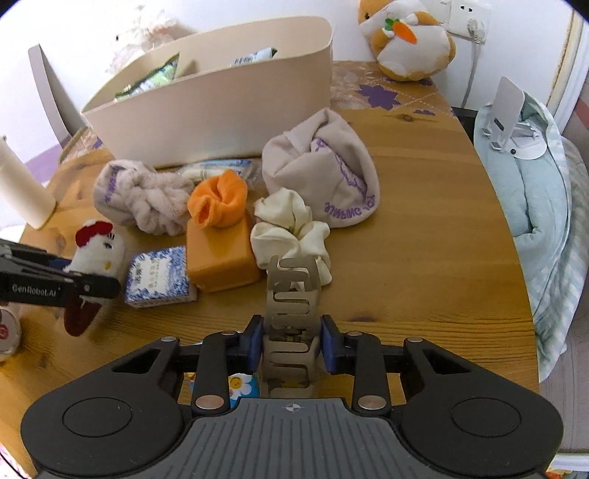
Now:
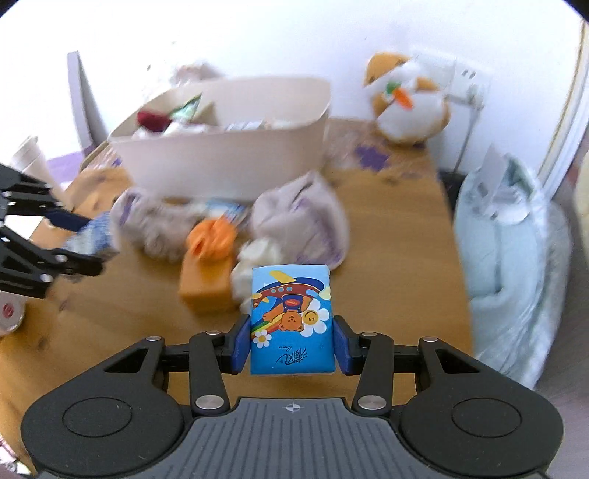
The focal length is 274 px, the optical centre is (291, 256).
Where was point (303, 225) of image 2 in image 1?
[327, 168]
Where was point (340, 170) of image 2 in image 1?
[349, 110]
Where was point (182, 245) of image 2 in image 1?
[181, 215]
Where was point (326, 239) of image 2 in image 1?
[355, 182]
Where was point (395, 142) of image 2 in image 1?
[401, 80]
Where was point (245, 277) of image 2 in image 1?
[268, 238]
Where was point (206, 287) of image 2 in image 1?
[218, 260]
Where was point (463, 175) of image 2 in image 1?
[474, 111]
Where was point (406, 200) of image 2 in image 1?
[427, 136]
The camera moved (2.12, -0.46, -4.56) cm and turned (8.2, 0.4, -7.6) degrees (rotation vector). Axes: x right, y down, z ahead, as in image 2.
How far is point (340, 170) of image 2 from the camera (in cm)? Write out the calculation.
Match in image 1: (349, 110)
Lens distortion: too large to triangulate
Estimated depth ≈ 38.4 cm
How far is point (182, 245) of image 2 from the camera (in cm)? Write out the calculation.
Match in image 1: (181, 215)
Lens distortion: too large to triangulate
Estimated depth ≈ 27.5 cm
